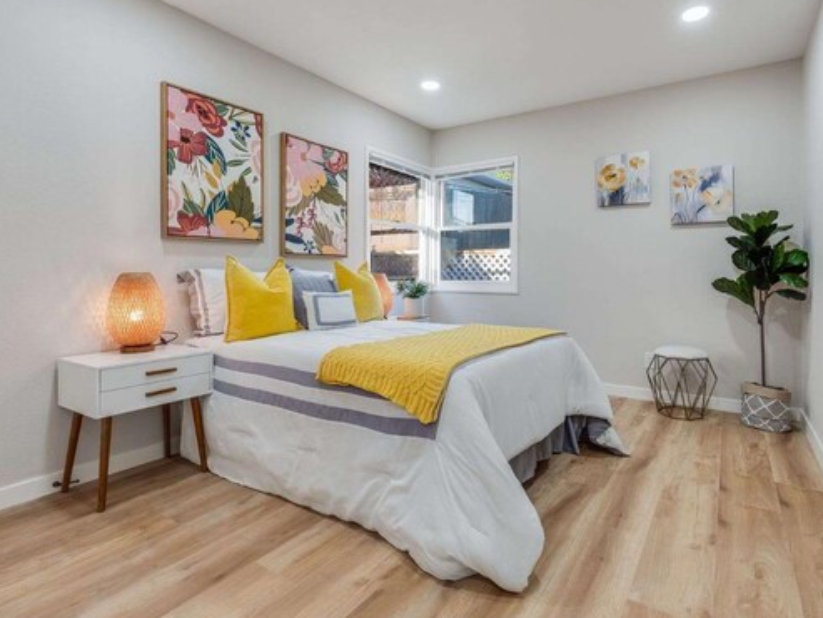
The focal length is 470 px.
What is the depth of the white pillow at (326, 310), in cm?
296.1
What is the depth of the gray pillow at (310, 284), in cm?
311.3
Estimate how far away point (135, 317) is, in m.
2.318
